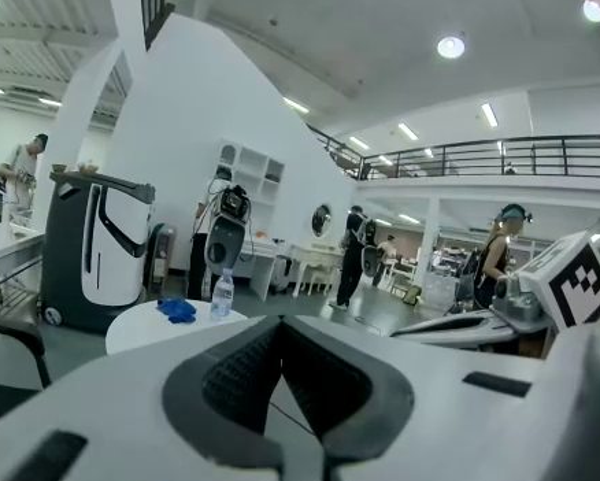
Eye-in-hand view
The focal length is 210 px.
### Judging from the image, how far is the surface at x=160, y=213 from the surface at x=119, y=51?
About 1.82 m.

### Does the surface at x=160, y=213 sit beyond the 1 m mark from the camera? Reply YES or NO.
YES.

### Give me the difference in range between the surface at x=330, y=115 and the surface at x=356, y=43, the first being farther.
About 3.25 m.

